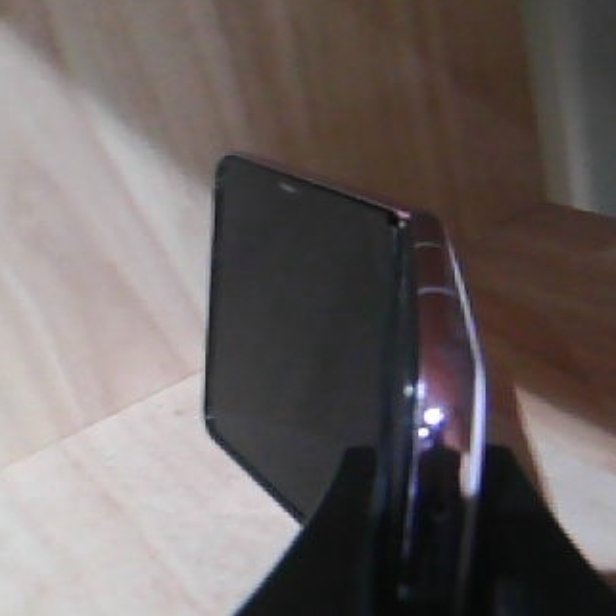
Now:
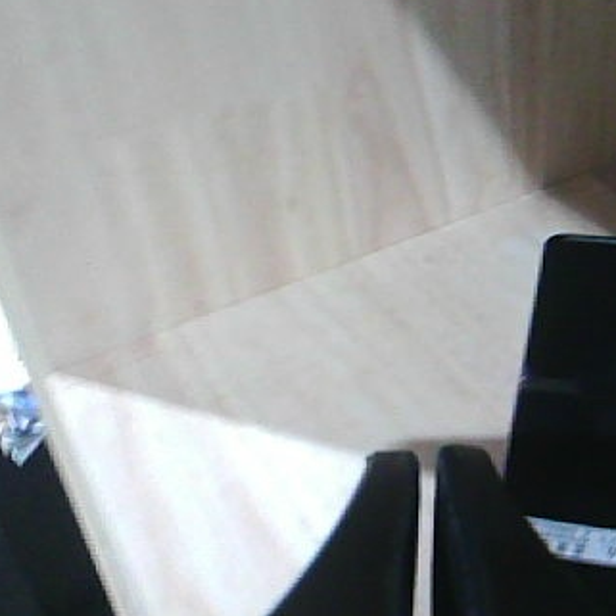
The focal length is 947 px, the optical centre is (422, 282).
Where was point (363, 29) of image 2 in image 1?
[13, 117]
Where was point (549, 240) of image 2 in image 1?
hidden
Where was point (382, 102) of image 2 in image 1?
[71, 211]
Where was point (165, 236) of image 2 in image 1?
out of view
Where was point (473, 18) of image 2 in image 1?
[181, 90]
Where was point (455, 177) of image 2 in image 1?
hidden
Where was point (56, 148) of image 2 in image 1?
out of view
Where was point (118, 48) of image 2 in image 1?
out of view
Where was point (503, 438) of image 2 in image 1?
out of view
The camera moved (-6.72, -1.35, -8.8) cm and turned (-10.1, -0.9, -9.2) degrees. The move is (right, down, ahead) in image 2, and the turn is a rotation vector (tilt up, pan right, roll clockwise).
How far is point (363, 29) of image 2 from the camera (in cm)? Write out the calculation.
Match in image 1: (13, 117)
Lens distortion: small
Corrected for the turn = (13, 117) rotated by (10.1, 0.9, 9.2) degrees = (56, -127)
Shift in x = 56 − 363 = -307 px
Pixels from centre = 56 − 422 = -366 px
Depth = (focal length × move right − pixels from centre × move ahead) / shift = (947 × (-6.72) − (-366) × (-8.8)) / (-307) = (-6363.84 − 3220.8) / (-307) = -9584.64 / (-307) = 31.2 cm
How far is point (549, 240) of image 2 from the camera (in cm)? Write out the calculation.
Match in image 1: hidden, so can't triangulate
Estimated depth ≈ 36.4 cm
